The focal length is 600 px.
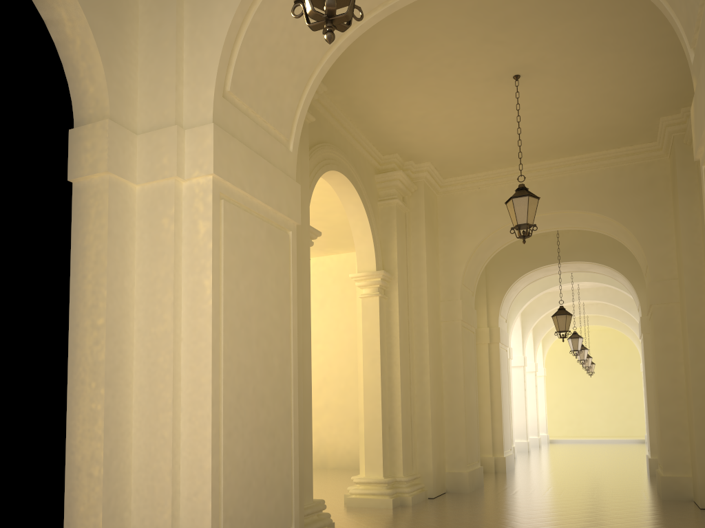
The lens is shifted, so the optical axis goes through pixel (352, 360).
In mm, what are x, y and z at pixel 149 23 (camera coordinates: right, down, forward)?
(-1740, -2880, 5155)

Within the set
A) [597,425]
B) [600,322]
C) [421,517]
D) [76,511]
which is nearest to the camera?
[76,511]

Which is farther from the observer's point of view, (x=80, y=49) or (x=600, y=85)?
(x=600, y=85)

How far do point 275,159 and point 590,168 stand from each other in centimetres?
823

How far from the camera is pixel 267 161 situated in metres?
5.69

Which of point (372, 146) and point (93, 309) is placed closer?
point (93, 309)

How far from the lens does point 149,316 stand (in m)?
4.90

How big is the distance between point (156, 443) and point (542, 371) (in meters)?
29.9

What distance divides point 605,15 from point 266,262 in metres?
5.65

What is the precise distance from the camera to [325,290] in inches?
750

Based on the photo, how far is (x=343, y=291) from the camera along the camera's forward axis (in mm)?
18797

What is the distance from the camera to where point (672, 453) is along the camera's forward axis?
35.7 feet

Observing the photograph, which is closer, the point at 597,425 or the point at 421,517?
the point at 421,517

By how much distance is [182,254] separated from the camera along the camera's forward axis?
4.94 meters

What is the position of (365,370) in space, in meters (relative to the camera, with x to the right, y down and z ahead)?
(0.25, 0.19, 11.12)

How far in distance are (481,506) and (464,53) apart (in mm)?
7171

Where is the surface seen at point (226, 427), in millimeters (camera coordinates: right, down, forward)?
(-1016, 545, 4878)

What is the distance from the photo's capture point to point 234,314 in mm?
5062

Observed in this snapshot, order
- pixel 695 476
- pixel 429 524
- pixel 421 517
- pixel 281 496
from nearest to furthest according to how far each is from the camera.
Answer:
pixel 281 496, pixel 429 524, pixel 421 517, pixel 695 476

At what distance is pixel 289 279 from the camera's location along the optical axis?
597 centimetres

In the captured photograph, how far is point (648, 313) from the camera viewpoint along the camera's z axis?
12.2 metres

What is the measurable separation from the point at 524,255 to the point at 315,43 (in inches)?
473

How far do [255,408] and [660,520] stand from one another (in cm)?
676
